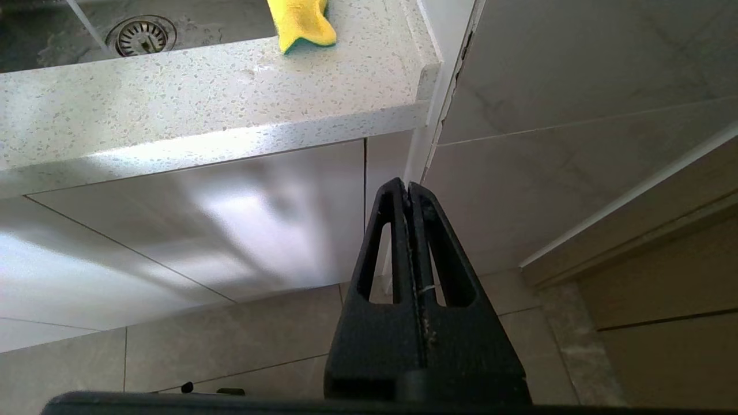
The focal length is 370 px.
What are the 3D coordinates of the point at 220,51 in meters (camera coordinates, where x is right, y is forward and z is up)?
(-0.130, 0.322, 0.134)

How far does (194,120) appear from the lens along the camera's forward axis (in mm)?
292

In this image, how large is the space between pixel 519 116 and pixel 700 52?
0.490ft

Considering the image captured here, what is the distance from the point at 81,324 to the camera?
95.2cm

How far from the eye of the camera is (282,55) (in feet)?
1.046

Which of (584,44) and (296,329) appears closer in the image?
(584,44)

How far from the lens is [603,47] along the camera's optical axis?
279 mm

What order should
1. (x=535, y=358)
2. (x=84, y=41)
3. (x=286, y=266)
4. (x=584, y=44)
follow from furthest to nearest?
(x=535, y=358), (x=286, y=266), (x=84, y=41), (x=584, y=44)

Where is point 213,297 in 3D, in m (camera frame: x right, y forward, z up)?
(-0.408, 0.964, -0.240)

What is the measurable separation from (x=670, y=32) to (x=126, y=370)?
1.357 m

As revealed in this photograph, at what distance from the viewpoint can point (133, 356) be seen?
1.074m

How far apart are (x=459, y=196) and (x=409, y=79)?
266 mm

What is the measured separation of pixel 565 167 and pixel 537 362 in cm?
81.8

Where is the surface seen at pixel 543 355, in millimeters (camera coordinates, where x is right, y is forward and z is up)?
(523, 1100, -452)

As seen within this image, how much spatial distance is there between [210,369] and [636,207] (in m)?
1.128

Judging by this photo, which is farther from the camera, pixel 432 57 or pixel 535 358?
pixel 535 358

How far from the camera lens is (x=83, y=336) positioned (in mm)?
1096

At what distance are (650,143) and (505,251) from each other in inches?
20.21

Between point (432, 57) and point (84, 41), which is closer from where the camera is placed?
point (432, 57)

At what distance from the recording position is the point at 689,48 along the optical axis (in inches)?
11.77

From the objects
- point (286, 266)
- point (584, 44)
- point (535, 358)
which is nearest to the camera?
point (584, 44)

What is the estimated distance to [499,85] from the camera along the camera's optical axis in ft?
0.973

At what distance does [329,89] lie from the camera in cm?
30.3
